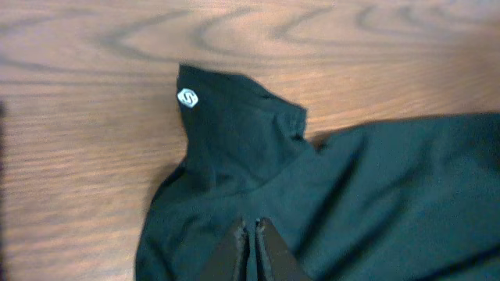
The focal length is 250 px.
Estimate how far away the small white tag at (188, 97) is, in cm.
27.6
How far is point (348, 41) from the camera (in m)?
0.35
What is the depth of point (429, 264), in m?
0.29
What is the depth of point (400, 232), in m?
0.29
